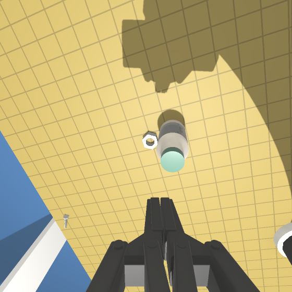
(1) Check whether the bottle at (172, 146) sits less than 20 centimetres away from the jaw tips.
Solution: Yep
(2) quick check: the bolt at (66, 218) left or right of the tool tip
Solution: left
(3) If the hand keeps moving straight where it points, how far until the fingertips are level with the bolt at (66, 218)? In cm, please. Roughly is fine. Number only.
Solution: 27
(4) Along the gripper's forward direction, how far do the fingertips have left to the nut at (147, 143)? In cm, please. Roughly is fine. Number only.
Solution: 22
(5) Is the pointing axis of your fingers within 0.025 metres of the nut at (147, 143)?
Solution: Yep
